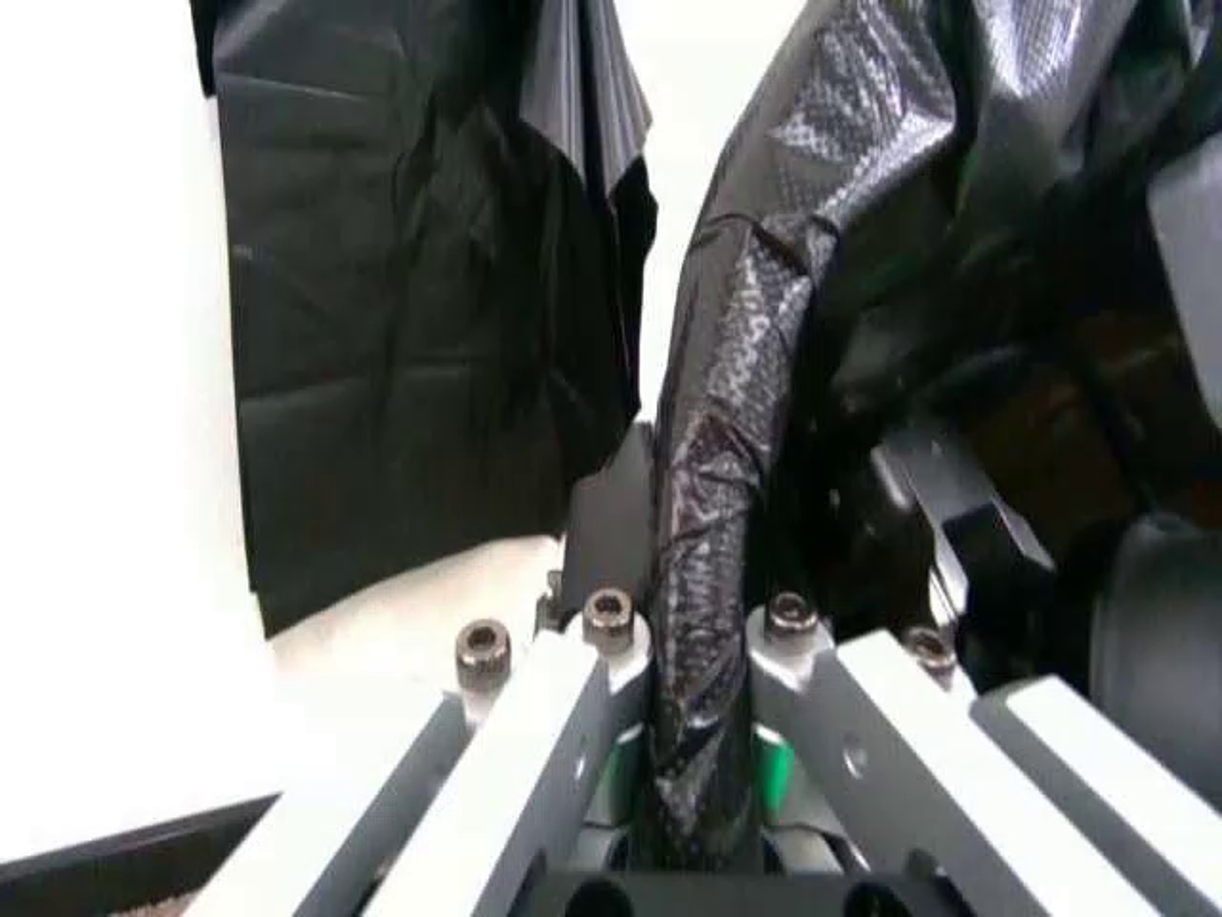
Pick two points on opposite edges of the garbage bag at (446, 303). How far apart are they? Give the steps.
True span ~ 21.9 cm
Endpoints: (232, 317), (640, 291)
Span in the image = sqrt((640 - 232)**2 + (317 - 291)**2) = 409 px
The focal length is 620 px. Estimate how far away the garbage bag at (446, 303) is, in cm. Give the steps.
Distance from the camera = focal length * true span / span in the image = 620 * 21.9 / 409 = 33.2 cm
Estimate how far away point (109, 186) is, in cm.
31.1
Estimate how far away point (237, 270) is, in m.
0.31
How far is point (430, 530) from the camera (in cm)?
42.9
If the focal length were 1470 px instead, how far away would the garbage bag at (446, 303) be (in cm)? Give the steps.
Distance from the camera = focal length * true span / span in the image = 1470 * 21.9 / 409 = 78.7 cm
